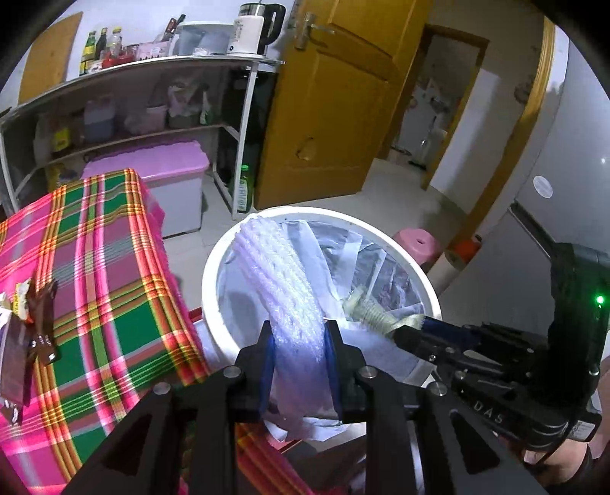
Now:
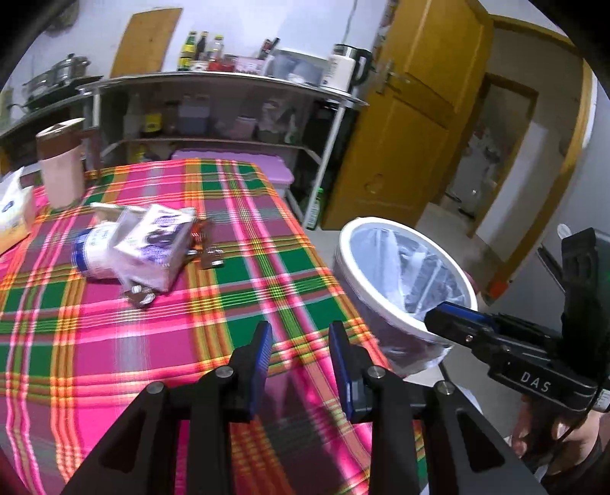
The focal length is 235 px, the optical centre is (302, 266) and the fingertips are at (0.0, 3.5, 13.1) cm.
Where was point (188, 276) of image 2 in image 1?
[37, 376]
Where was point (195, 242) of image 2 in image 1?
[34, 329]
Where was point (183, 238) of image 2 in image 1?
[8, 341]
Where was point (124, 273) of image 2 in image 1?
out of view
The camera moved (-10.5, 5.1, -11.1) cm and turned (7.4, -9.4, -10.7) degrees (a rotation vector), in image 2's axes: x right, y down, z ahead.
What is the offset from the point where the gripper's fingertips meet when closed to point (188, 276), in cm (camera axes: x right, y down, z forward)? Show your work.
Same point in image 1: (37, 376)
Lens distortion: too large to triangulate
Depth by eye ~ 21.0 cm
Right of the camera ~ -11.1 cm
Down from the camera ~ 1.0 cm
Offset = (right, down, depth) - fingertips = (-11.1, 1.0, 21.0) - (0.0, 3.5, 13.1) = (-11.1, -2.5, 7.9) cm
Would the fingertips close on that exact spot? no
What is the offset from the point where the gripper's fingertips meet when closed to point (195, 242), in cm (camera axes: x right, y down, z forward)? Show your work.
Same point in image 1: (34, 329)
Lens distortion: too large to triangulate
Depth by eye ~ 23.0 cm
Right of the camera ~ -11.4 cm
Down from the camera ~ -2.5 cm
Offset = (right, down, depth) - fingertips = (-11.4, -2.5, 23.0) - (0.0, 3.5, 13.1) = (-11.4, -6.0, 9.9) cm
Would the fingertips close on that exact spot? no
